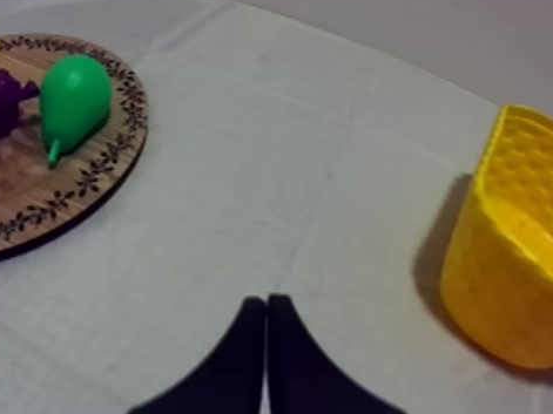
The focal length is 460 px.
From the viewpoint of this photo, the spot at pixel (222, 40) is 20.4 inches away.
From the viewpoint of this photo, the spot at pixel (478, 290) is 11.0 inches away.
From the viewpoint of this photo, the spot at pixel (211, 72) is 18.4 inches away.
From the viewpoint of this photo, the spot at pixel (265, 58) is 20.1 inches away.
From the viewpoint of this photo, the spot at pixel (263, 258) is 12.6 inches away.
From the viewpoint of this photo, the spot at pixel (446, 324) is 12.5 inches away.
